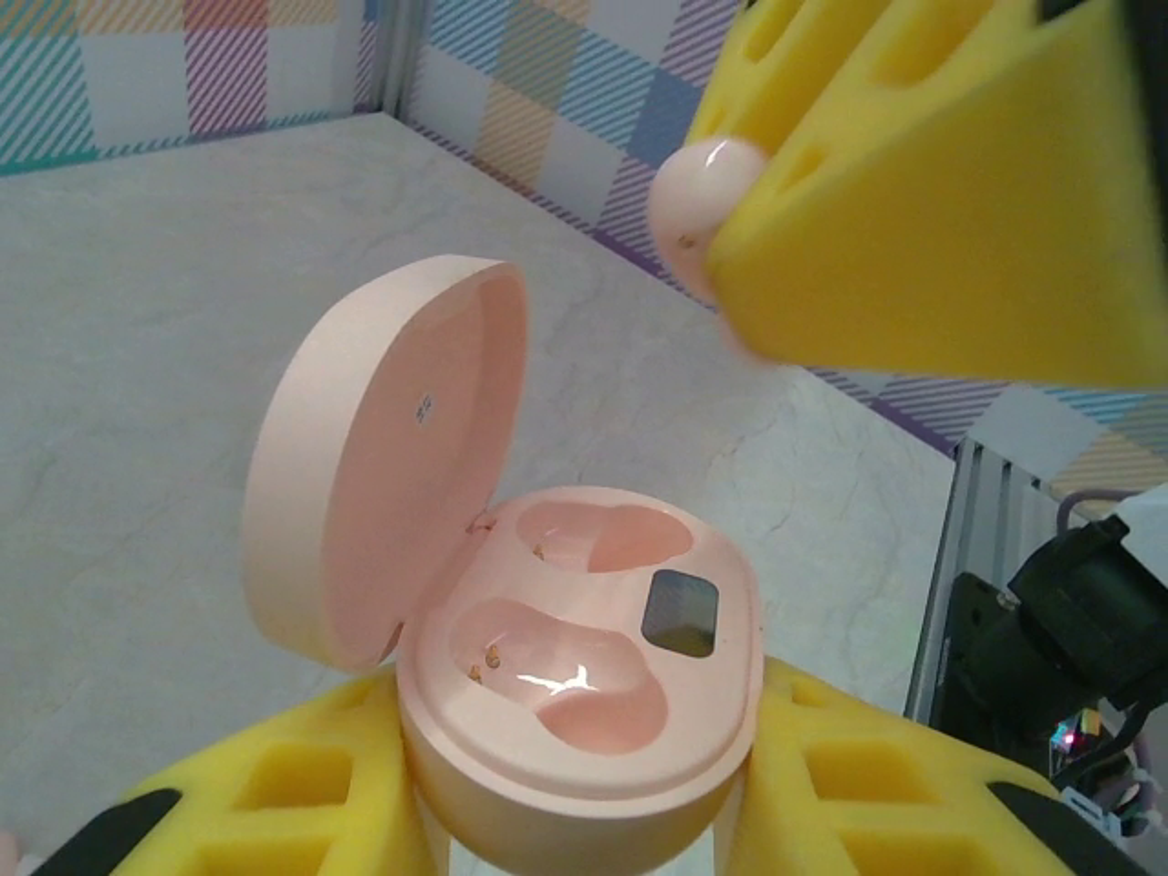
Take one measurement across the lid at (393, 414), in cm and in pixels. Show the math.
Real size ~ 4.4 cm
Endpoints: (312, 658), (446, 256)
Apparent size = sqrt((446 - 312)**2 + (658 - 256)**2) = 424 px
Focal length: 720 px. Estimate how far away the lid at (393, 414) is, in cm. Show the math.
Distance = focal length * real size / apparent size = 720 * 4.4 / 424 = 7.5 cm
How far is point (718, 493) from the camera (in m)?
0.52
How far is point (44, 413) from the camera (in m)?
0.38
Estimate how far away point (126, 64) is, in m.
0.57
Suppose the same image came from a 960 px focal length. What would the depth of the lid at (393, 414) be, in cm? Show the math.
Distance = focal length * real size / apparent size = 960 * 4.4 / 424 = 10.0 cm
